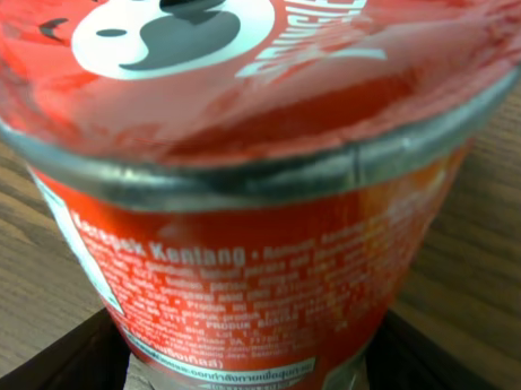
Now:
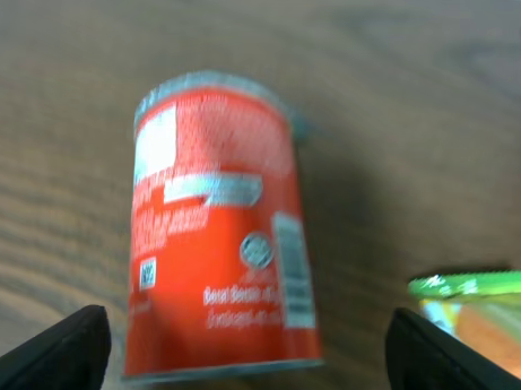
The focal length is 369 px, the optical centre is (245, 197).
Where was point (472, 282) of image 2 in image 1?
out of view
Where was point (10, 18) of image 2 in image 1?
out of view
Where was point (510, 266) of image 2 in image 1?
out of view
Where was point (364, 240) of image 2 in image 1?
[503, 202]
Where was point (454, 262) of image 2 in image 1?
out of view
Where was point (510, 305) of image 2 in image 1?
out of view
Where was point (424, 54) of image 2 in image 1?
out of view
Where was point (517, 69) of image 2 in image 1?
out of view
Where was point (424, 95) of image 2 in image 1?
out of view
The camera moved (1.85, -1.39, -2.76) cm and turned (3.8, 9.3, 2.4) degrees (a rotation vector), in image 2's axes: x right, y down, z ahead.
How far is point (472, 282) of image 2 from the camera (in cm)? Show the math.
Same point in image 1: out of view, so can't triangulate
Depth: about 17.7 cm
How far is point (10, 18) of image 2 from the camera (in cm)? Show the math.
Same point in image 1: out of view, so can't triangulate
Depth: about 23.1 cm
